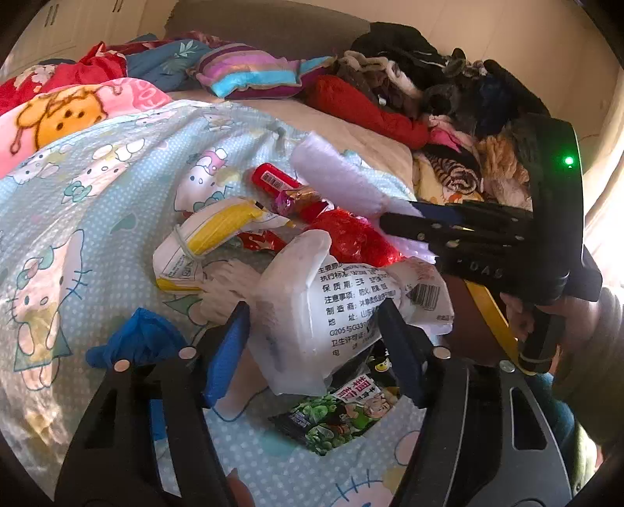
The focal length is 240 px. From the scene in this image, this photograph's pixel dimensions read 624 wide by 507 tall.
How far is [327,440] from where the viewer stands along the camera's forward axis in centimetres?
10.6

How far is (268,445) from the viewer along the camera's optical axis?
0.329 ft

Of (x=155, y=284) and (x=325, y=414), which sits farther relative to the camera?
(x=155, y=284)

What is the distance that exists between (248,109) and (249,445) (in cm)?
65.0

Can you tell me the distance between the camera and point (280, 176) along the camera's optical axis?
0.267 meters

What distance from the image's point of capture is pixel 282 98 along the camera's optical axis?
0.716 meters

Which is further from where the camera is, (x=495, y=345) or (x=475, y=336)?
(x=475, y=336)

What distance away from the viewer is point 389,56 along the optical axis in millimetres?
787

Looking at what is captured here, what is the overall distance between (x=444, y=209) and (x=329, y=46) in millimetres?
1482

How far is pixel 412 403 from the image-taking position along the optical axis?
0.145m

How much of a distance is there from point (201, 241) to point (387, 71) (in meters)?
1.032

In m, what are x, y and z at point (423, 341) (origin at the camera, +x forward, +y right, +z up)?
(0.079, 0.042, -0.035)

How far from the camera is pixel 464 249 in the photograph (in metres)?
0.114

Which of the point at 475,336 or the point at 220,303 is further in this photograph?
the point at 475,336

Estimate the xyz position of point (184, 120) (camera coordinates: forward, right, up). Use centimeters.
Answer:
(34.7, -23.2, 23.2)

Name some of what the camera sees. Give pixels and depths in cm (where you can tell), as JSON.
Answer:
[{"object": "pink cartoon blanket", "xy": [66, 113]}, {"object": "red tube", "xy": [272, 179], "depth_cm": 26.4}, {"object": "red crinkled wrapper", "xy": [355, 238], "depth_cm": 19.5}, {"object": "white printed plastic bag", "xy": [335, 300], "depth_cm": 9.9}, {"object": "blue Hello Kitty bedcover", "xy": [97, 187]}, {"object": "yellow-white packet", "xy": [210, 233], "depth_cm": 15.0}]

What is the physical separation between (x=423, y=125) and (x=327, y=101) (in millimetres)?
423

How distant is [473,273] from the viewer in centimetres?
11.1
